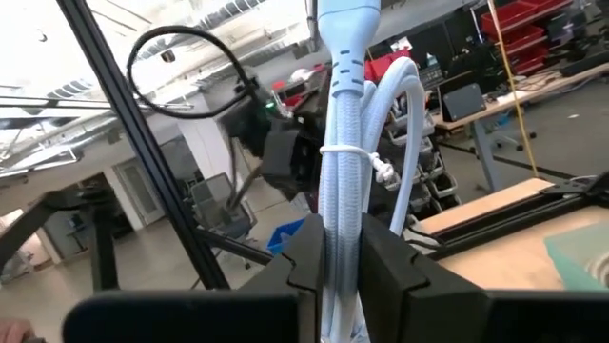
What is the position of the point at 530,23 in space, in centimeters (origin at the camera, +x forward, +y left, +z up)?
(441.8, -328.0, 218.4)

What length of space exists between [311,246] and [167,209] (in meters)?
0.574

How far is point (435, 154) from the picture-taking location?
2.165m

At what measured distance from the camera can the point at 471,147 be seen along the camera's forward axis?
12.492 ft

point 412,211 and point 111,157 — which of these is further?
point 111,157

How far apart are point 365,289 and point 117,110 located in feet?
1.991

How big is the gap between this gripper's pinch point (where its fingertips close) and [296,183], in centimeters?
18.0

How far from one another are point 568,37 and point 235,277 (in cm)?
329.2

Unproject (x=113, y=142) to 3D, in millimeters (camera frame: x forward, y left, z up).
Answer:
(5090, 3220, 513)

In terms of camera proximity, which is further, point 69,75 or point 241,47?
point 241,47

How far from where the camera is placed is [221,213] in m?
3.427

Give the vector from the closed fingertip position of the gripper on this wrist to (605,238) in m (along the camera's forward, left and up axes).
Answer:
(0.310, -0.404, -0.072)

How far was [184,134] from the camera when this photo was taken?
5137 mm

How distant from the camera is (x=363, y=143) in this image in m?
0.099

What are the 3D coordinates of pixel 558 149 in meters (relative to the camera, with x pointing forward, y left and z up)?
(2.840, -2.367, 0.225)

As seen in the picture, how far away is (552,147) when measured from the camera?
9.654 feet

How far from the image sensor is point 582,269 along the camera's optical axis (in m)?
0.364

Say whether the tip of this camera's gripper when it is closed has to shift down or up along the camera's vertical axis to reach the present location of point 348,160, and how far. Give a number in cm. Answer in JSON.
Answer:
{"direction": "up", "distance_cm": 2.2}

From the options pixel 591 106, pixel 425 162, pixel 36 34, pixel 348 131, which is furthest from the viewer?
pixel 591 106

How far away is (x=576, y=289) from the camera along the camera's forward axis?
15.37 inches

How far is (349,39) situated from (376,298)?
3.03 inches

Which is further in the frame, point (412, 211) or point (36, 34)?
point (36, 34)

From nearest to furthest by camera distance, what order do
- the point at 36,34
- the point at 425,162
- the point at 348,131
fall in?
the point at 348,131, the point at 425,162, the point at 36,34

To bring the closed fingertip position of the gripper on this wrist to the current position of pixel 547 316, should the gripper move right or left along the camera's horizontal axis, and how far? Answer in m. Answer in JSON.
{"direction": "right", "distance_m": 0.017}

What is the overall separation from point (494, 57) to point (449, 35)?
5.279ft

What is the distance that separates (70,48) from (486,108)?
14.012 feet

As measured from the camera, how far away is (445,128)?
2090mm
